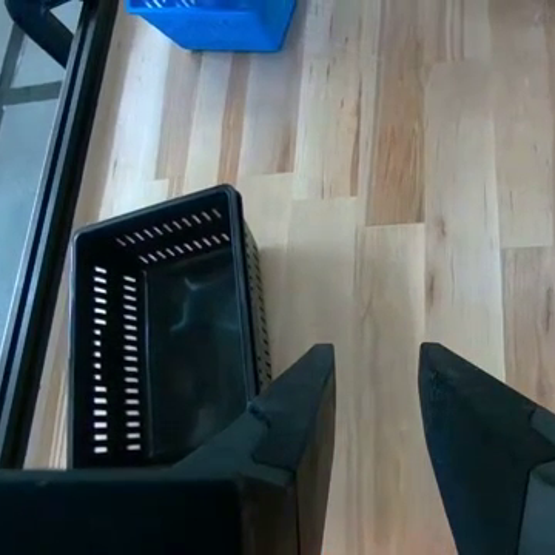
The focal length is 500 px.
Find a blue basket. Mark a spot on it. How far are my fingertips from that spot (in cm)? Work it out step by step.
Where the fingertips would meet: pixel (383, 369), depth ≈ 11.0 cm
Blue basket: pixel (235, 25), depth ≈ 34.8 cm
Ahead = object depth − fingertip depth = 34.8 − 11.0 = 23.8 cm
Right of the fingertips ≈ -8.1 cm
Down from the fingertips ≈ -19.9 cm
Distance = √(ahead² + right² + down²) = √(23.8² + (-8.1)² + (-19.9)²) = 32.1 cm
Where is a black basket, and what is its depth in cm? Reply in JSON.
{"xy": [170, 356], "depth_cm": 32.0}
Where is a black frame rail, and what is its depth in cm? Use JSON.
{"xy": [26, 339], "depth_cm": 34.7}
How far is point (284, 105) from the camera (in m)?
0.357
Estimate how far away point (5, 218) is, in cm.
159.6
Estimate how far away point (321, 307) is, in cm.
30.8
